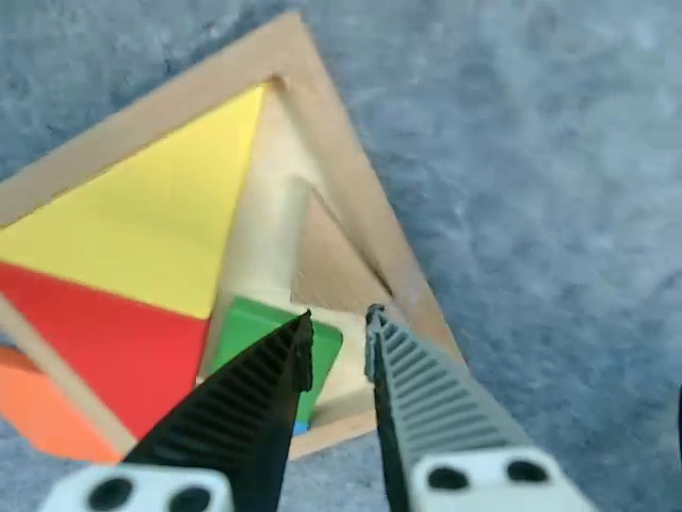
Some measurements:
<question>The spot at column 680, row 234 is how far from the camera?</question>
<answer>5.2 in</answer>
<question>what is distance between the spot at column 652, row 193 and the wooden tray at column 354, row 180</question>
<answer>3.1 in</answer>
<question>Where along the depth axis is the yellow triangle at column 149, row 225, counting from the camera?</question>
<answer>5.0 in</answer>
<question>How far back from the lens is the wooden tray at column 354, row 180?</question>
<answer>4.8 in</answer>
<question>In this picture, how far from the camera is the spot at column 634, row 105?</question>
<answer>4.6 in</answer>
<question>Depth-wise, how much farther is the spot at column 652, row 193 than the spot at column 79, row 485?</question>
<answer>2.2 in</answer>
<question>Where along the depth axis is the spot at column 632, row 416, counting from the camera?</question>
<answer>6.4 in</answer>
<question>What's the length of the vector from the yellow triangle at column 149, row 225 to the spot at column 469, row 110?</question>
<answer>3.5 in</answer>
